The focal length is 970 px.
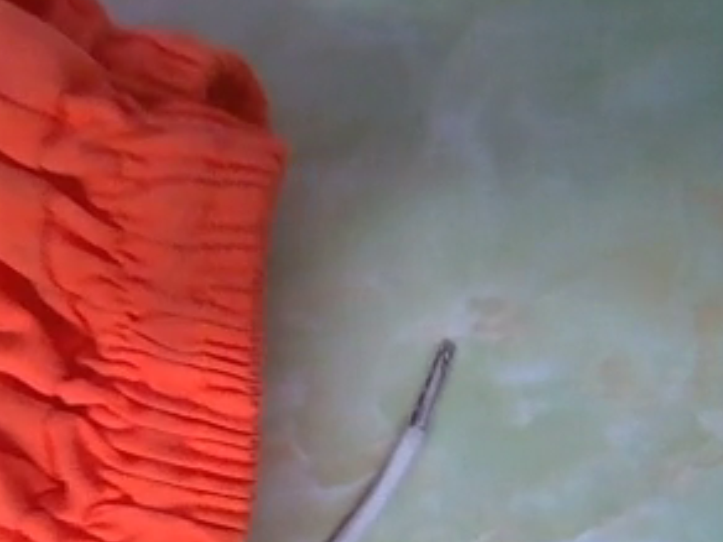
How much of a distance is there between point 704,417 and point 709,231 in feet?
0.119

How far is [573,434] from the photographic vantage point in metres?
0.200

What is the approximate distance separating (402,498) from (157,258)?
0.074 m

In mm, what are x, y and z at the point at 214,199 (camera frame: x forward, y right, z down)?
(173, -26, -13)

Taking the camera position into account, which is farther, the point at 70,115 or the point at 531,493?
the point at 531,493

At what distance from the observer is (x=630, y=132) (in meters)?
0.205

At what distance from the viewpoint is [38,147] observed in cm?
17.4

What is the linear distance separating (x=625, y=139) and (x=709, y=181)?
0.018 m

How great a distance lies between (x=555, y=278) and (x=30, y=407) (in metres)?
0.108

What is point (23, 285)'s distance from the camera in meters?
0.183

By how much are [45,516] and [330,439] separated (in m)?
0.064

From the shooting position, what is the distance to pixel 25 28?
0.180m

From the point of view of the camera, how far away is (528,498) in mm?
200

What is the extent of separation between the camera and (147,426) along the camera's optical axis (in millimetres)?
171

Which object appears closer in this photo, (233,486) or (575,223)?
(233,486)

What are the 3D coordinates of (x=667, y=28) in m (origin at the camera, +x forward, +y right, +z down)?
(0.207, 0.059, -0.047)

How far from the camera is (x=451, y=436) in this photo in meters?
0.203

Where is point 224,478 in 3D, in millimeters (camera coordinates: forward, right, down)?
(170, -25, 37)

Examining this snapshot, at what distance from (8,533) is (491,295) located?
107mm

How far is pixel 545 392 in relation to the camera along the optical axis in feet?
0.661

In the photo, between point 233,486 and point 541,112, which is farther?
point 541,112
